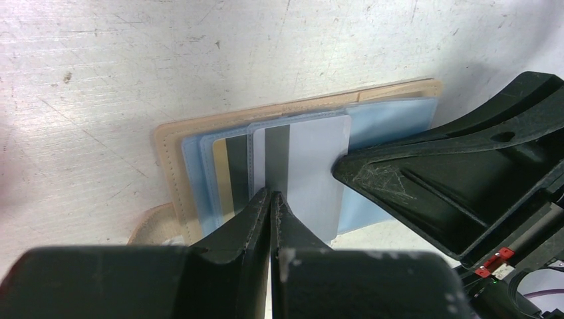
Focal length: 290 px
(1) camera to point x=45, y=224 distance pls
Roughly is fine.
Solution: approximately 5 in
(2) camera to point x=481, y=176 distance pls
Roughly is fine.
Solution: approximately 6 in
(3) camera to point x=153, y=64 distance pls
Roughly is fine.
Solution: approximately 4 in
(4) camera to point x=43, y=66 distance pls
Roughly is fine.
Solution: approximately 4 in
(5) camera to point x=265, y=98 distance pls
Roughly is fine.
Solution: approximately 5 in
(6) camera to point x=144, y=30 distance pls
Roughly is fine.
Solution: approximately 4 in
